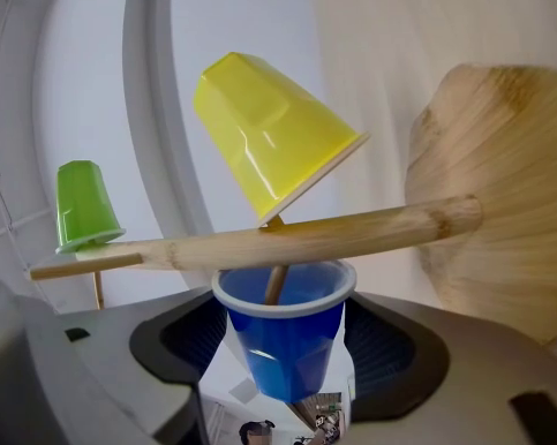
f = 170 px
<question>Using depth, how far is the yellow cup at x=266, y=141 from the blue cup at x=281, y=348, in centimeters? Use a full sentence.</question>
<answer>Going straight from the yellow cup at x=266, y=141 to the blue cup at x=281, y=348 covers 8.5 cm.</answer>
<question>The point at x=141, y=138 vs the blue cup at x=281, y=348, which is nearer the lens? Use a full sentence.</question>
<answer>Looking at the point at x=141, y=138 and the blue cup at x=281, y=348, what sits nearer the lens is the blue cup at x=281, y=348.</answer>
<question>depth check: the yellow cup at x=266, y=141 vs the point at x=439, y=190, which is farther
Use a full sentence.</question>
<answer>Of the yellow cup at x=266, y=141 and the point at x=439, y=190, the more remote from the camera is the point at x=439, y=190.</answer>
